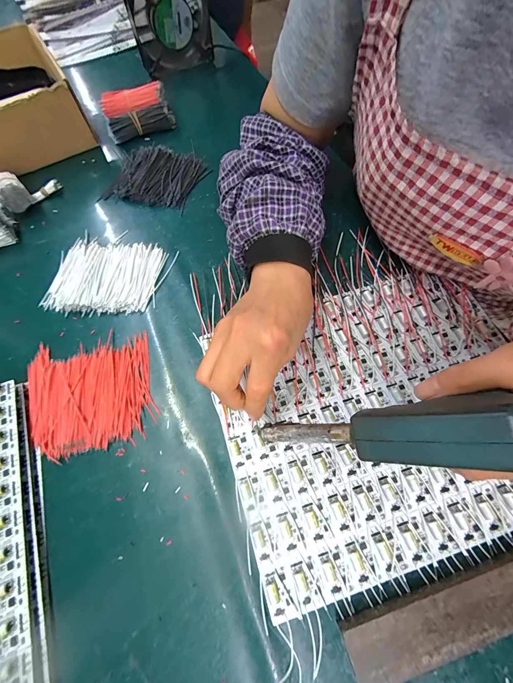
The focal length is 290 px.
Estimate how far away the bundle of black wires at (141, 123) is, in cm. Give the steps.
Opposite edges: (110, 134), (173, 114)
Physical span ≈ 9.8 cm
Span in pixels = √((173 − 110)² + (134 − 114)²) = 66 px
Distance from the camera = focal length × physical span ÷ span in pixels = 290 × 9.8 ÷ 66 = 43.1 cm
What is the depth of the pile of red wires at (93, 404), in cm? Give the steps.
Opposite edges: (29, 411), (160, 411)
Physical span ≈ 12.6 cm
Span in pixels = 160 − 29 = 131 px
Distance from the camera = focal length × physical span ÷ span in pixels = 290 × 12.6 ÷ 131 = 27.9 cm
